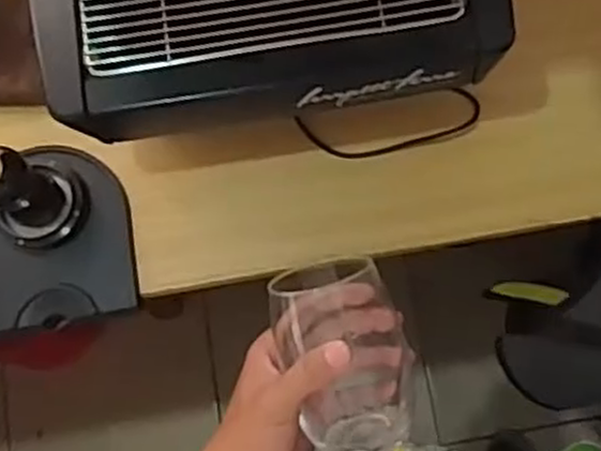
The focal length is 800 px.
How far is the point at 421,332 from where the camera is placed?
1484mm

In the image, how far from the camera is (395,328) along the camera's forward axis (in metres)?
0.524

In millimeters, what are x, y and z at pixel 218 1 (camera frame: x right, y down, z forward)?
(-53, -148, 541)

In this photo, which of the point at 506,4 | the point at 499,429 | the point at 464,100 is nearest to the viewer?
the point at 506,4

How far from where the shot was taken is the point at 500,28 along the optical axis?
50.6 centimetres

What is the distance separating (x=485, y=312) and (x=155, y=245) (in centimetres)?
94.7

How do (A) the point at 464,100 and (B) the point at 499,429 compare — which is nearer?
(A) the point at 464,100

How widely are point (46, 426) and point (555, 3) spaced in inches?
48.94

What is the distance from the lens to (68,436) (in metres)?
1.539

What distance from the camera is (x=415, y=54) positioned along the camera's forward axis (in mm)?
516

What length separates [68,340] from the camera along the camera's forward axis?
4.991 feet

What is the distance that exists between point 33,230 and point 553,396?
491 mm

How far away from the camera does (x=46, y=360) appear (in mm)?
1517

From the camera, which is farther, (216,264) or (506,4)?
(216,264)

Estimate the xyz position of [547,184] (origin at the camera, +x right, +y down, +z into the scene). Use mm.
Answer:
(196, -32, 617)

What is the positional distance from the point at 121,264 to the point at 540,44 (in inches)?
14.99

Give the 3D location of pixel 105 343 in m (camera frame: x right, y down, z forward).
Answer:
(-0.359, 0.220, 1.529)

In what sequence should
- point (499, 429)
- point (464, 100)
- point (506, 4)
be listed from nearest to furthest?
point (506, 4) → point (464, 100) → point (499, 429)

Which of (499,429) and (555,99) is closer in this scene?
(555,99)

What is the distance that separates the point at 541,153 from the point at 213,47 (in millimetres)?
269

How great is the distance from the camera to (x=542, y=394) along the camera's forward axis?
0.762 metres

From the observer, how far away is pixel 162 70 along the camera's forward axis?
538 mm

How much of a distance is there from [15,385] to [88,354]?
0.140 metres
